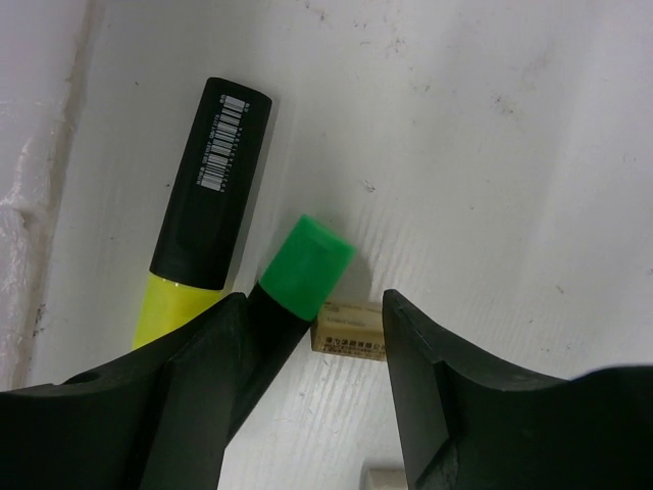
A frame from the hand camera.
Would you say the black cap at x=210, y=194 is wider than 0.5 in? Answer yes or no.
Yes.
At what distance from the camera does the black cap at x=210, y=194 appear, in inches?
5.6
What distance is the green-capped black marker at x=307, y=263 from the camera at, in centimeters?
14.8
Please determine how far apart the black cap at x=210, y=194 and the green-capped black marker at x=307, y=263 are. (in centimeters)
4.2
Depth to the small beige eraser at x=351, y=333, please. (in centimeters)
14.9
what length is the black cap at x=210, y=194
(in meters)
0.073
